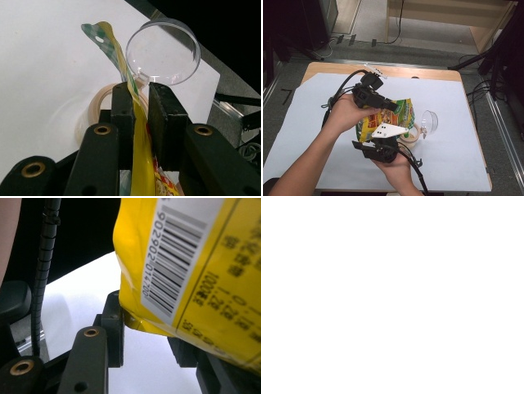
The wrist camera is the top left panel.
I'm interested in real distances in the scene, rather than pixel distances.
Pixel (x=174, y=43) and pixel (x=44, y=39): distance?
229 mm
Pixel (x=105, y=137) and pixel (x=12, y=27): distance?
330 mm
Pixel (x=37, y=37) and pixel (x=83, y=0): distance?
137 mm
